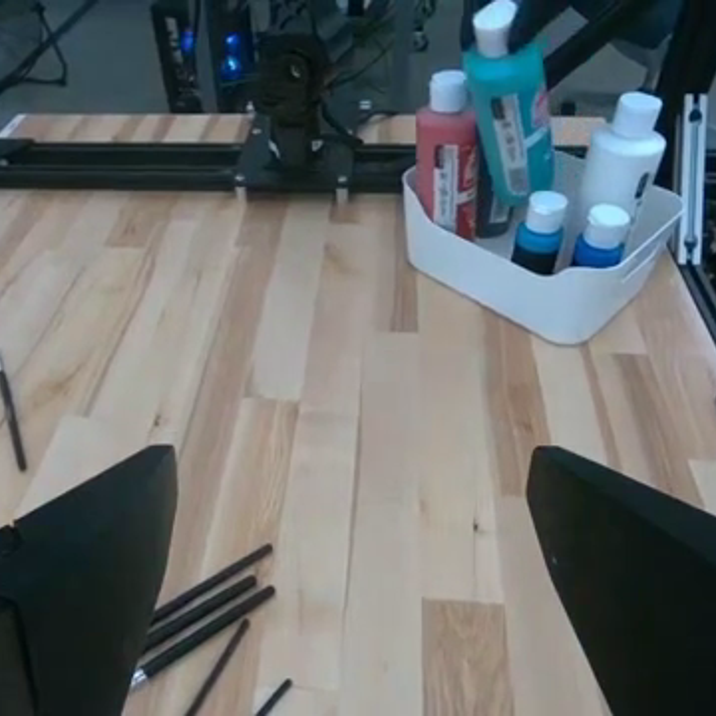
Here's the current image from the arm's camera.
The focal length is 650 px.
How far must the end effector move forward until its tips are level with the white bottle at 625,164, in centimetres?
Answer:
37.2 centimetres
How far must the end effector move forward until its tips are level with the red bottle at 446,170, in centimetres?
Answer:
43.3 centimetres
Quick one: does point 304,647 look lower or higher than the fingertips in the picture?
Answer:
lower
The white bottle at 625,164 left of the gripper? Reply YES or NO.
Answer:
NO
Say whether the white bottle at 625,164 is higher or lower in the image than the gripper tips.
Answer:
higher
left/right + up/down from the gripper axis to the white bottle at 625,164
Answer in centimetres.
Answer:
21.0 centimetres to the right and 3.5 centimetres up
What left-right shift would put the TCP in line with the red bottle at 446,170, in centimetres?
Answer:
9.7 centimetres to the right
